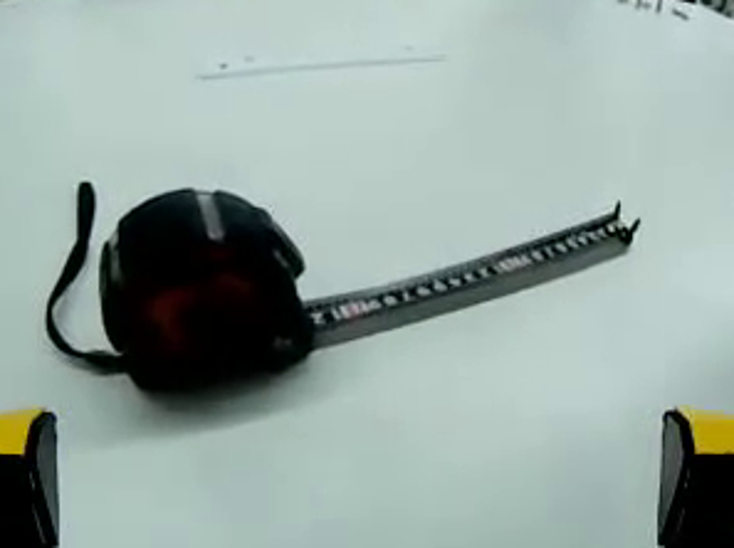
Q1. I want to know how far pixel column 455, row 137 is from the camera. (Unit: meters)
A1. It's about 0.451 meters away.

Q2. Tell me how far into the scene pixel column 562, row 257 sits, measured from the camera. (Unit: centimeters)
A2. It's 31.6 centimeters away.

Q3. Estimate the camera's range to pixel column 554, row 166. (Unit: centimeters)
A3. It's 42.5 centimeters away.

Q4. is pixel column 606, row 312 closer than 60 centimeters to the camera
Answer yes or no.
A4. Yes.

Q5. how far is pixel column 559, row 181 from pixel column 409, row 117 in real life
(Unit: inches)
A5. 6.1 inches or so.

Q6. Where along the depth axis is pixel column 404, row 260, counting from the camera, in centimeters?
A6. It's about 32.1 centimeters away.

